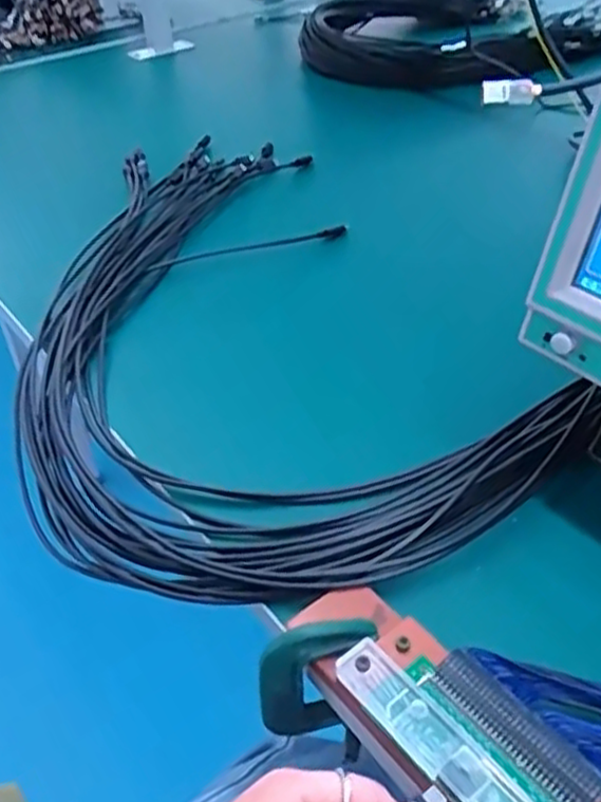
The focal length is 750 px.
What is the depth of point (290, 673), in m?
0.372
